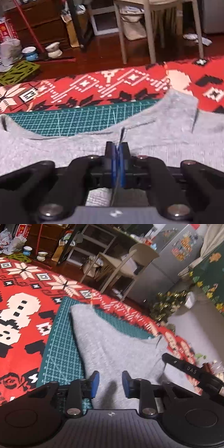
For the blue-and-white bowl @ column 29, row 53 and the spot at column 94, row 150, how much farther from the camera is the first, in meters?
1.51 m farther.
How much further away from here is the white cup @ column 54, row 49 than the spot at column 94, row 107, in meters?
1.39 m, approximately.
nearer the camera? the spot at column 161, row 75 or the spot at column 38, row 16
The spot at column 161, row 75, I think.
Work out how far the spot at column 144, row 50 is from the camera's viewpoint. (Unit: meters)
Roughly 1.48 m.
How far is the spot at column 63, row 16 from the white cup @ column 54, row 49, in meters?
Looks like 0.28 m.
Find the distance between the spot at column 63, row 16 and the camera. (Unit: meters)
The spot at column 63, row 16 sits about 1.59 m away.
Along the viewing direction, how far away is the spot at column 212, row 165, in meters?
0.18 m.
